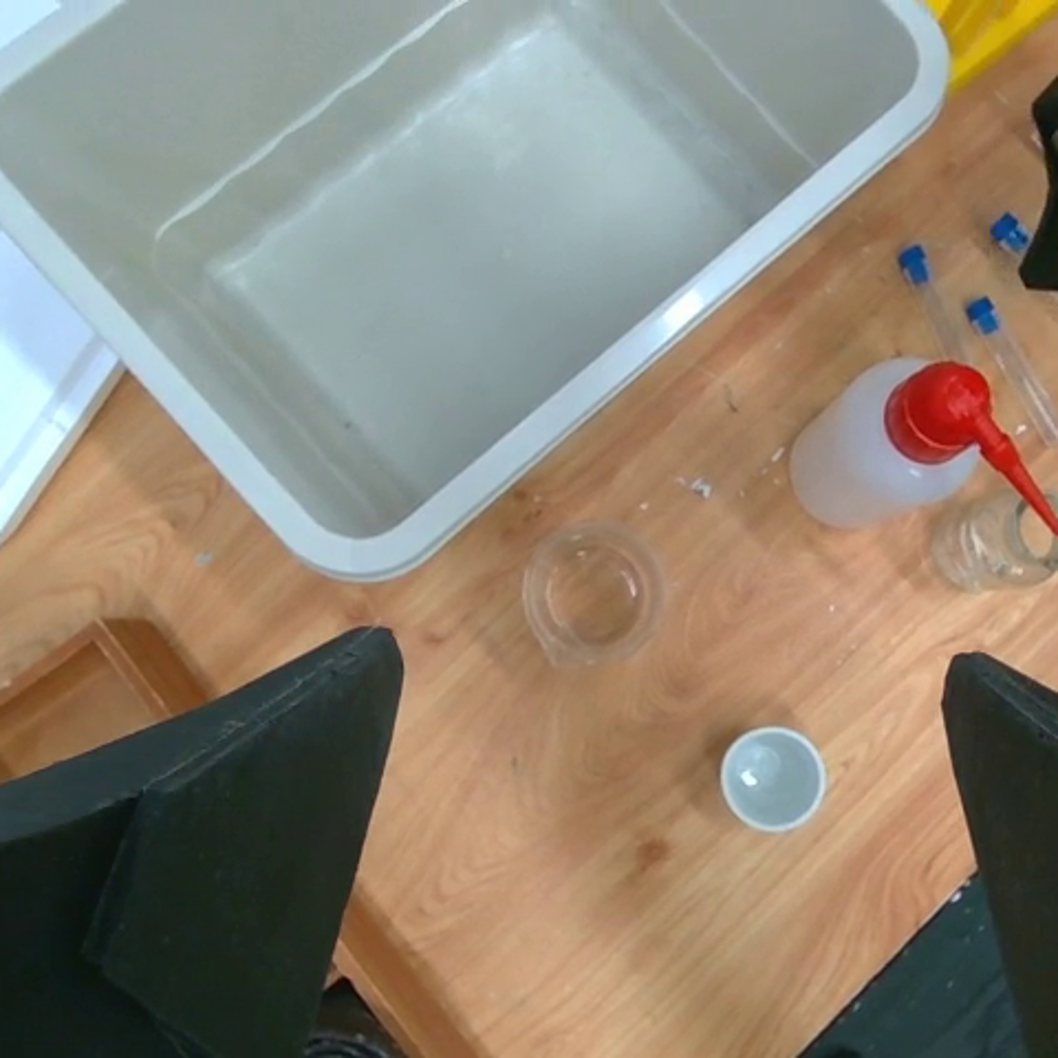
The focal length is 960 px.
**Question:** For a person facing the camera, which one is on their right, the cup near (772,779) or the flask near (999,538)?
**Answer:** the cup

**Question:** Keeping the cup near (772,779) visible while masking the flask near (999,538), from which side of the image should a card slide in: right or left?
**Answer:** right

